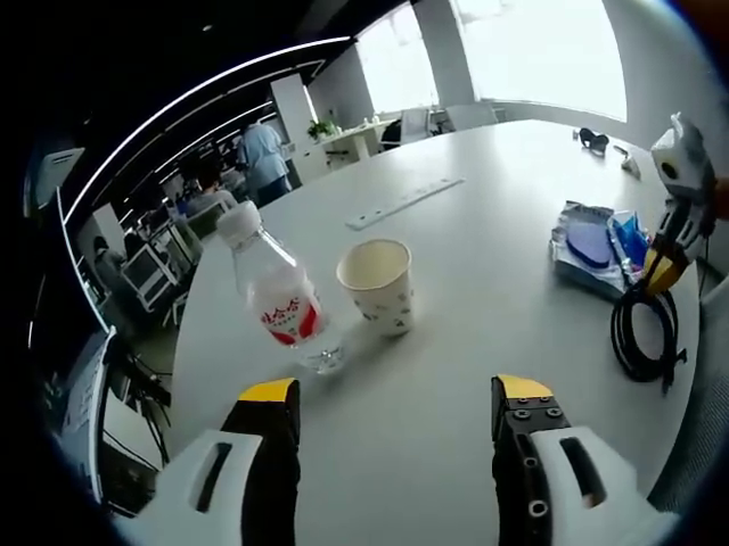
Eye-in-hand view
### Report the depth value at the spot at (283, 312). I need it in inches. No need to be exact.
It's 6 in away.

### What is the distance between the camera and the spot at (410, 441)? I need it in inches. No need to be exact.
I'd estimate 6 in.

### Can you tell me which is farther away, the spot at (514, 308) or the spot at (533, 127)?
The spot at (533, 127), I'd say.

